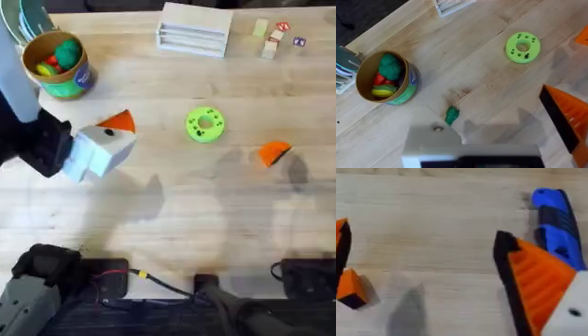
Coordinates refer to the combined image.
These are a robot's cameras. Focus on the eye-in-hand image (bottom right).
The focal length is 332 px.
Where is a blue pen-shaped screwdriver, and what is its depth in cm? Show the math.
Pixel: (558, 231)
Opposite edges: (535, 234), (576, 225)
Apparent size = sqrt((576 - 535)**2 + (234 - 225)**2) = 42 px
True size ~ 5.0 cm
Distance = focal length * true size / apparent size = 332 * 5.0 / 42 = 39.5 cm
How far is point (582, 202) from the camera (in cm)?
45.4
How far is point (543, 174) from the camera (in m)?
0.472
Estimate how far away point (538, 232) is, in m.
0.419
